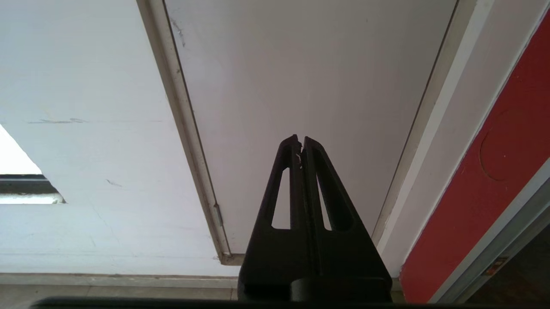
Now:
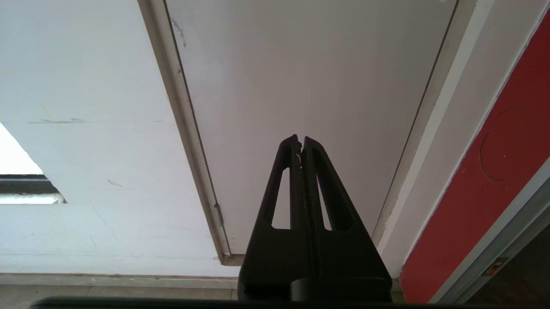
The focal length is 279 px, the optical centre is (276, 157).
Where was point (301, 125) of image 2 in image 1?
[300, 126]
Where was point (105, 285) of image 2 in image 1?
[104, 285]
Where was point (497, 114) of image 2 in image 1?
[497, 113]
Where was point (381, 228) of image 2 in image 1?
[381, 228]
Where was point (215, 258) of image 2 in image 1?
[215, 258]
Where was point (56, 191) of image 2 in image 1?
[56, 191]
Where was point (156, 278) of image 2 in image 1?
[156, 277]
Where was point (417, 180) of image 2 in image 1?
[416, 180]
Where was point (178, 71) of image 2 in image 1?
[178, 71]
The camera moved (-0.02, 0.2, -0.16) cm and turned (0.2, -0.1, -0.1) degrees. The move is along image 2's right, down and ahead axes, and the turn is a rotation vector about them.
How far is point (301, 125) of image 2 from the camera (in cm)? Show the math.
In image 1: (300, 126)
Lens distortion: small
With the camera's turn undone = (300, 126) rotated by (-0.2, 0.1, 0.1) degrees = (301, 127)
Parallax in y = 127 - 125 = 2 px, too small to triangulate
Depth by eye ≈ 64.9 cm
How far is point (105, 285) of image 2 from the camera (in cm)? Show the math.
In image 1: (104, 285)
Lens distortion: small
With the camera's turn undone = (104, 285) rotated by (-0.2, 0.1, 0.1) degrees = (104, 286)
Parallax in x = 104 - 105 = -1 px, too small to triangulate
Depth by eye ≈ 113.4 cm
